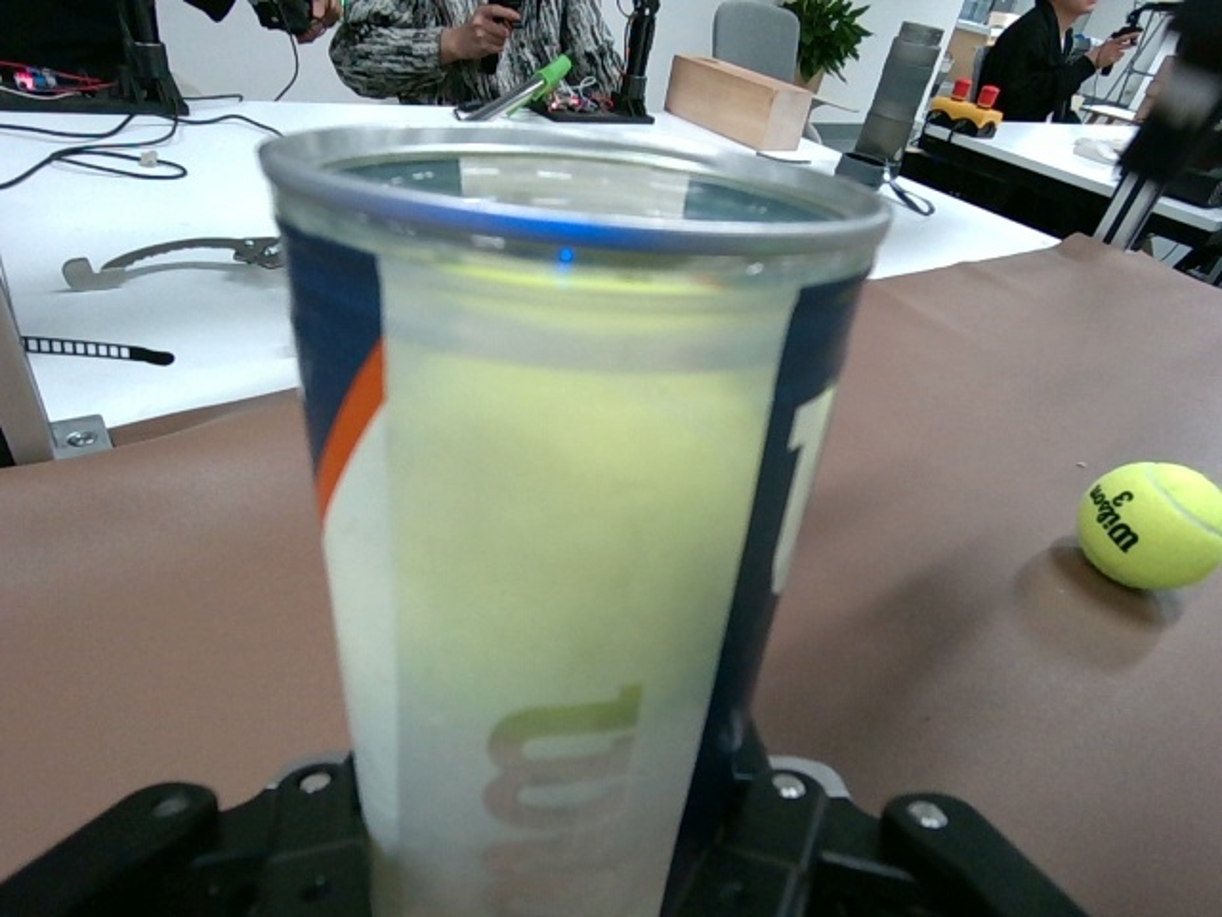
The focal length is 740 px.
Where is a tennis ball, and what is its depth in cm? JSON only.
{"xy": [1152, 514], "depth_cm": 36.1}
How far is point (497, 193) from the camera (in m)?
0.11
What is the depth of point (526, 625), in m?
0.08
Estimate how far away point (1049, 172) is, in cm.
152.5
